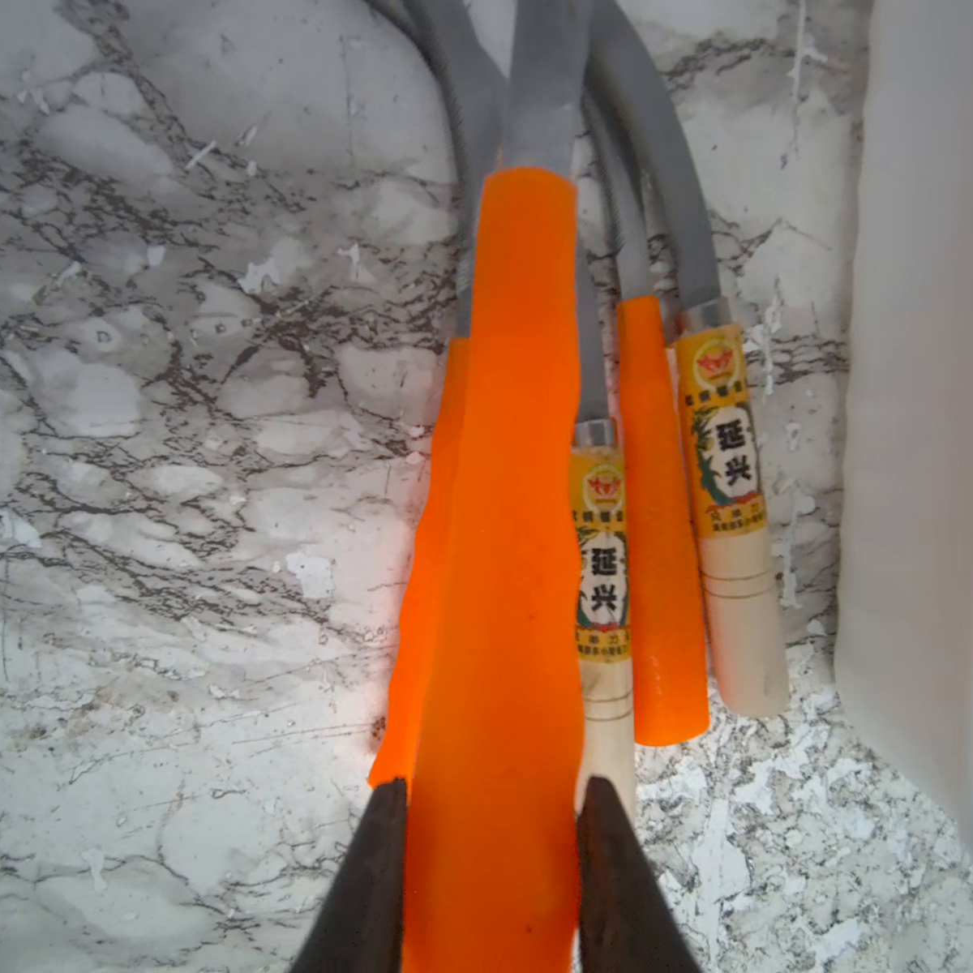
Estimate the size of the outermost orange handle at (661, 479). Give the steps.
True span ~ 14.4 cm
Endpoints: (652, 296), (674, 744)
Span in pixels = sqrt((674 - 652)**2 + (744 - 296)**2) = 449 px
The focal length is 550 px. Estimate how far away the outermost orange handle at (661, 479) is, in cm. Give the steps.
Distance = focal length * true span / span in pixels = 550 * 14.4 / 449 = 17.6 cm
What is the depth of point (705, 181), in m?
0.18
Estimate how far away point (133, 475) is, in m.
0.17
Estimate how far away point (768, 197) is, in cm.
18.8
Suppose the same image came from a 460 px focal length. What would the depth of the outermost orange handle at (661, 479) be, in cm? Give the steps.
Distance = focal length * true span / span in pixels = 460 * 14.4 / 449 = 14.8 cm
